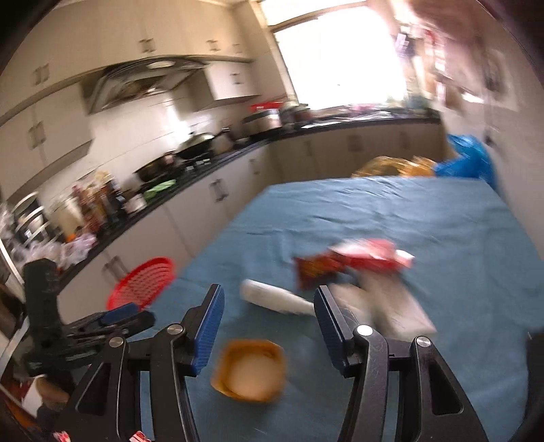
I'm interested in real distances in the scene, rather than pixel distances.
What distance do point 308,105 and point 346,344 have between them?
209.3cm

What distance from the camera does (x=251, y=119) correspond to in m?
1.650

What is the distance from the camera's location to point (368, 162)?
1393 mm

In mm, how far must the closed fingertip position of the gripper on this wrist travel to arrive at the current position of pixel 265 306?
139

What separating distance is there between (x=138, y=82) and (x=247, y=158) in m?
1.011

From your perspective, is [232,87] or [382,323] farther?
[232,87]

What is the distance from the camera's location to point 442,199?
13.17 inches

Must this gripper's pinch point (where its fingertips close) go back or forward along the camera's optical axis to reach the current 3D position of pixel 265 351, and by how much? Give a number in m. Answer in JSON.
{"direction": "forward", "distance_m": 0.064}

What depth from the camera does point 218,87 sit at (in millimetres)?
1457

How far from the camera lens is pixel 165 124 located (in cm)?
140.8

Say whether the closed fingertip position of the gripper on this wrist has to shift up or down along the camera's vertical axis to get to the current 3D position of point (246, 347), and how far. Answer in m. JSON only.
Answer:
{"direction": "down", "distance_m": 0.084}

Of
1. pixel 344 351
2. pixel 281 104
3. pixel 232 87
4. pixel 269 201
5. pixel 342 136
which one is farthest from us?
pixel 281 104

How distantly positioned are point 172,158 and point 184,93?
0.913 metres

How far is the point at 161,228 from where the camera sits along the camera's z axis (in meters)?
0.957

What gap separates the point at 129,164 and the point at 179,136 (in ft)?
1.757

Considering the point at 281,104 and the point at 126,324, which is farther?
the point at 281,104

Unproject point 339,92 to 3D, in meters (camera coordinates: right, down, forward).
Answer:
(0.716, -1.422, 1.641)

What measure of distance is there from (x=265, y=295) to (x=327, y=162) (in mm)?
1561

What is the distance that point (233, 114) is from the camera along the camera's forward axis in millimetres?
2037

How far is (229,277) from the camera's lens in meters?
0.344

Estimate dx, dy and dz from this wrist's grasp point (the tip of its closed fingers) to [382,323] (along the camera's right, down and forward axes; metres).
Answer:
(0.107, 0.047, 0.033)

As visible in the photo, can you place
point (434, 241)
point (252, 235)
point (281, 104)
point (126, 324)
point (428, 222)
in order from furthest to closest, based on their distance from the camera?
1. point (281, 104)
2. point (252, 235)
3. point (428, 222)
4. point (434, 241)
5. point (126, 324)

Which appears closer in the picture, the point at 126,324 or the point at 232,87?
the point at 126,324

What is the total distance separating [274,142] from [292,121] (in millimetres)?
390

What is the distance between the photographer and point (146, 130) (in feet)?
4.169

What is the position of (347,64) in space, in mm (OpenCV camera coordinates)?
(768, -1655, 1406)

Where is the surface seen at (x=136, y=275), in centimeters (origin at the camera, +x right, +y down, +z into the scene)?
(-35.7, 11.2, 47.7)
